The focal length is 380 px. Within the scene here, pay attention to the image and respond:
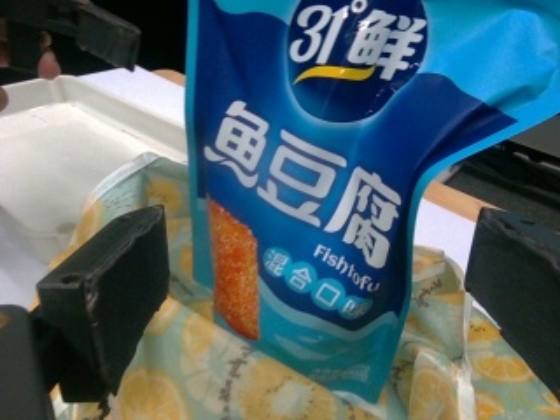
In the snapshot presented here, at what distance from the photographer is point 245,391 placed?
0.184 m

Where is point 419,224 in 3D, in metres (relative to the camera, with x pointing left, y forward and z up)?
(-0.144, 0.393, -0.015)

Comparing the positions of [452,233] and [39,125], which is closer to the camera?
[452,233]

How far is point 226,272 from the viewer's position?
223 mm

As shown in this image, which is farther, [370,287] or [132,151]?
[132,151]

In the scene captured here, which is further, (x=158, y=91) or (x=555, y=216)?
(x=555, y=216)

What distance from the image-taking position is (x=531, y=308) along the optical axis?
71mm

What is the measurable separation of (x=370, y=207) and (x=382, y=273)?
0.028 metres

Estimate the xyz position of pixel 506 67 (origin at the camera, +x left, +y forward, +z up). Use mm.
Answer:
(-77, 129, 49)

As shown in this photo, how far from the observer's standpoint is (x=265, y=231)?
0.627 feet

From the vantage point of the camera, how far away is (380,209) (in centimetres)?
15.2

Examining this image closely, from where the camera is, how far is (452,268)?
25.8 centimetres

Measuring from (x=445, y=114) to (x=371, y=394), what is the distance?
0.163 metres

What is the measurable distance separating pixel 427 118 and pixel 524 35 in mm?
39

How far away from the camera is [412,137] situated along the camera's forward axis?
0.470 ft

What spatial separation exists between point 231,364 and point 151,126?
359 mm

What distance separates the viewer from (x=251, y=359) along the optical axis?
192 millimetres

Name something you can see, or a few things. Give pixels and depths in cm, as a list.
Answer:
- cloth bag (259, 375): 18.8 cm
- tray (41, 149): 44.4 cm
- pouch (319, 202): 17.9 cm
